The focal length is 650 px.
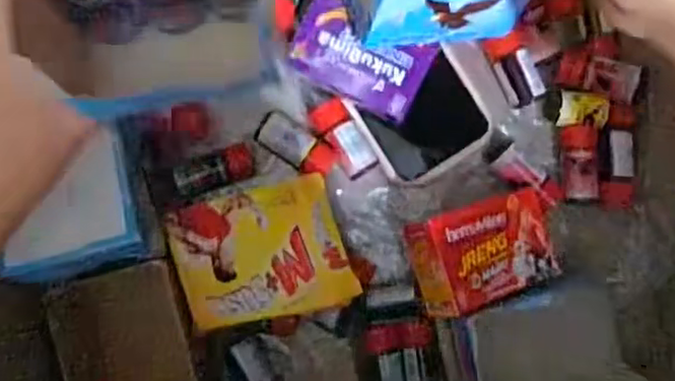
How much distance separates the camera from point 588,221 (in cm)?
44.4

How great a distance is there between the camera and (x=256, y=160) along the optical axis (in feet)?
1.437

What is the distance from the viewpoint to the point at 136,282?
36.7 centimetres

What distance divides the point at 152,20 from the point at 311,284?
0.554ft

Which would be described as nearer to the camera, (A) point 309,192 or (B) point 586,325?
(A) point 309,192

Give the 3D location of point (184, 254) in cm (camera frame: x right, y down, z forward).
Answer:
(-9.2, 3.9, 39.5)

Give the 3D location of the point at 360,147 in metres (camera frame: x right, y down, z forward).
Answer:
(0.015, -0.028, 0.425)

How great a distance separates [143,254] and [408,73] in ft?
0.640

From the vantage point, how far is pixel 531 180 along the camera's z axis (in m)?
0.431

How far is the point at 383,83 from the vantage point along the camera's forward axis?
413mm

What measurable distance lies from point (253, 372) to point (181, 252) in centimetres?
9.4

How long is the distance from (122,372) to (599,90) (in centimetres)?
34.5

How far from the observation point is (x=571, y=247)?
1.469 feet

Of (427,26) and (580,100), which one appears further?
(580,100)

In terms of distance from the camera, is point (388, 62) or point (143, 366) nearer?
point (143, 366)

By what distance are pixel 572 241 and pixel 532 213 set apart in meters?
0.049

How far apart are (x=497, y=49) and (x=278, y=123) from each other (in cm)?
15.6

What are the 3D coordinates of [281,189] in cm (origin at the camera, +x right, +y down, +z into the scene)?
(-3.1, -0.1, 36.1)

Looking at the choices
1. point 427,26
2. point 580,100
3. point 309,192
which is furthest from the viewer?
point 580,100

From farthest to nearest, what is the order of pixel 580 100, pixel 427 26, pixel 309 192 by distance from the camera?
pixel 580 100 > pixel 427 26 > pixel 309 192

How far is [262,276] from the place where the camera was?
0.370 meters

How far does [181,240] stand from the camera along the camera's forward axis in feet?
1.293

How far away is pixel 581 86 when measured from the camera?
0.434m
